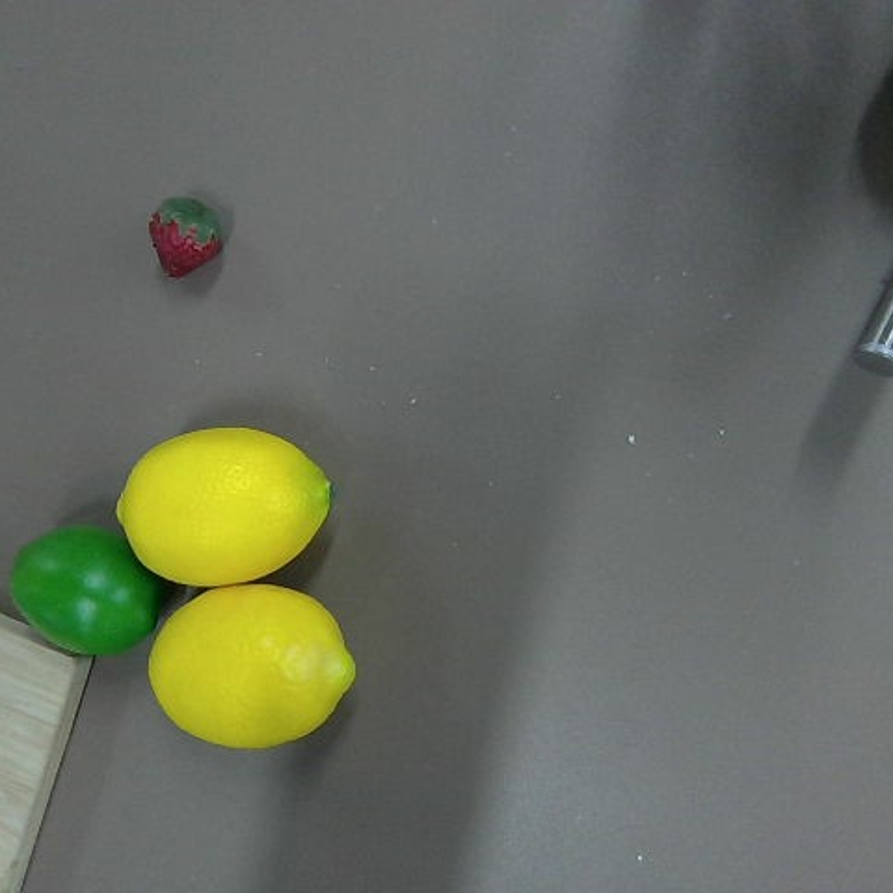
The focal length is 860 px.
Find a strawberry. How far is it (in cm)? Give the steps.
Pixel: (185, 231)
Edges: (172, 197), (198, 267)
Apparent size = sqrt((198 - 172)**2 + (267 - 197)**2) = 75 px
Physical size ~ 3.3 cm
Distance = focal length * physical size / apparent size = 860 * 3.3 / 75 = 37.8 cm
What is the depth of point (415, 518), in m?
0.386
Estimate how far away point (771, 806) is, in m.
0.351
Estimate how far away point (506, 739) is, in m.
0.373
